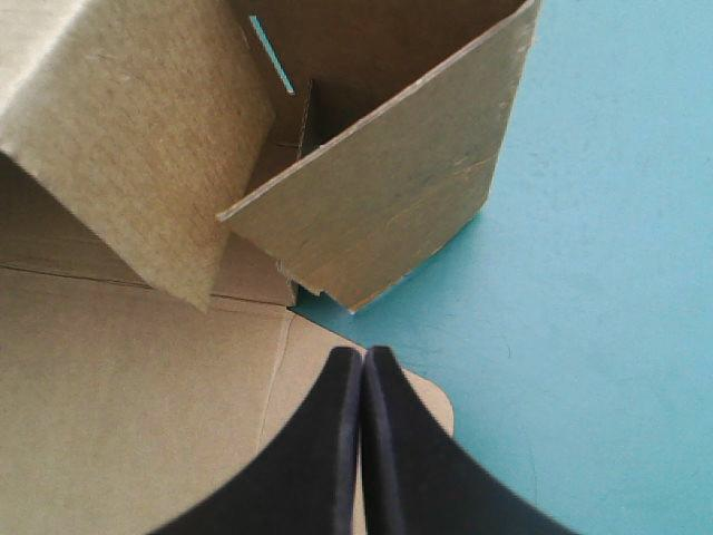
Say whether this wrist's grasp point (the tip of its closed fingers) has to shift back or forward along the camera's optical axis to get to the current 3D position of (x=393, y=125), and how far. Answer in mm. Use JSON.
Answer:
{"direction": "forward", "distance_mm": 37}

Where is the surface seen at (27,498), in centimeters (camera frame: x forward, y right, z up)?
(29.4, -17.4, -13.6)

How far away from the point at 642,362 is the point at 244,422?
208 millimetres

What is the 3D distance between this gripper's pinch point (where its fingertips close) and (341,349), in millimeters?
13

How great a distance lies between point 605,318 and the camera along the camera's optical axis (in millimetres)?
289

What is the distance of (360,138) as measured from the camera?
15.5 centimetres

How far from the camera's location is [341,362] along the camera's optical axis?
0.108m

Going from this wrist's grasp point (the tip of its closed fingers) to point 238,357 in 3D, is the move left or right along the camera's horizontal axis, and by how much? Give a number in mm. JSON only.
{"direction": "left", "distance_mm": 65}

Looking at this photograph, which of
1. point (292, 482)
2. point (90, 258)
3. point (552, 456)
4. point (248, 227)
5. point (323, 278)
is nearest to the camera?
point (292, 482)

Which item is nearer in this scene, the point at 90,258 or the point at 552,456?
the point at 552,456

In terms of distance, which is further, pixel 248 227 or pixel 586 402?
pixel 586 402

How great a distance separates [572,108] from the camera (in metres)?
0.325

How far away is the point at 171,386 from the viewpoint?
0.304 m

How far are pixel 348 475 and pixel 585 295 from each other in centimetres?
25.3

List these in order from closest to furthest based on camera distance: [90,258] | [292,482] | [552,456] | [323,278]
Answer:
[292,482]
[323,278]
[552,456]
[90,258]

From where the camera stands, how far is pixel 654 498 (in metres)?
0.264

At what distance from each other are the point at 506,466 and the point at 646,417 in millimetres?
73

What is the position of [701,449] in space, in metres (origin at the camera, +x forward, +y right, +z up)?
(0.267, 0.167, -0.100)

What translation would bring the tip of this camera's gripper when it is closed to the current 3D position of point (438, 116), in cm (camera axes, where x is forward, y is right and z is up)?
(4.7, 2.4, 7.1)

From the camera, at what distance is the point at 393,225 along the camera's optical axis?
22.6 cm

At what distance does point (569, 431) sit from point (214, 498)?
0.827 ft

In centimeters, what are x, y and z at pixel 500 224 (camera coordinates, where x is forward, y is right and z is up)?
(31.0, 8.2, 1.0)

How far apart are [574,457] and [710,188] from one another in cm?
16.2

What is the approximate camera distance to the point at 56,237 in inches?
13.23

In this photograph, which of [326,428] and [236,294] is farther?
[236,294]

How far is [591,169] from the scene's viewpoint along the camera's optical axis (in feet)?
1.027
